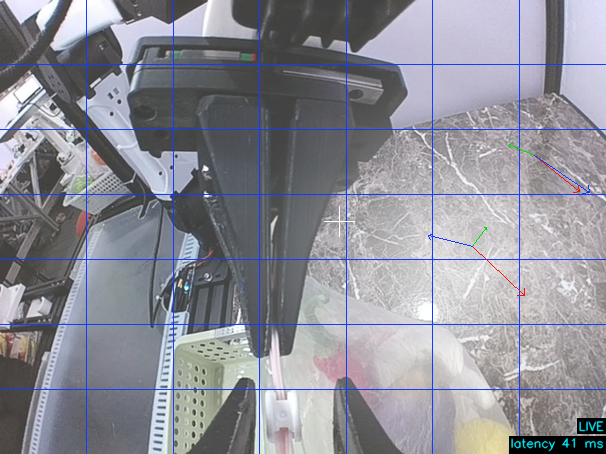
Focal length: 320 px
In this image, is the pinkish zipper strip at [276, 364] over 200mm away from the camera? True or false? False.
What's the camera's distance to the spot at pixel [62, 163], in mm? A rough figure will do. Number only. 1050
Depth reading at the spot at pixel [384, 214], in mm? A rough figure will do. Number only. 478
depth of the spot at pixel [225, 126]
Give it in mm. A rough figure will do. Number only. 87
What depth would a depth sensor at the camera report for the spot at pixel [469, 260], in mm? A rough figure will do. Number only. 378
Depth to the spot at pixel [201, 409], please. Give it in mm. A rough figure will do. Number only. 353
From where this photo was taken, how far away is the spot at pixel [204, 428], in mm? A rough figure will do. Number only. 341
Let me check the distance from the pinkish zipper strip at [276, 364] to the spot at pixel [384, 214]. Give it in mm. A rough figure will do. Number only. 415
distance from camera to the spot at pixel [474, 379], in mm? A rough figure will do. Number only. 181
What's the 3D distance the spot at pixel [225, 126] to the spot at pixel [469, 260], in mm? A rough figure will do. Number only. 388
